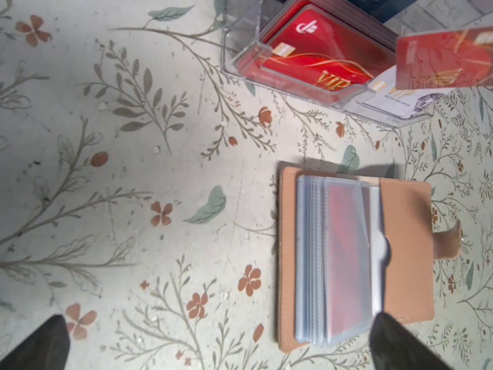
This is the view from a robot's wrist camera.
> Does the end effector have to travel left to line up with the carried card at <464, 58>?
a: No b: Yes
a
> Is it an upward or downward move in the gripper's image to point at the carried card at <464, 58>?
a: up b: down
a
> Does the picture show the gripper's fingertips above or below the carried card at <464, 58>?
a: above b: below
b
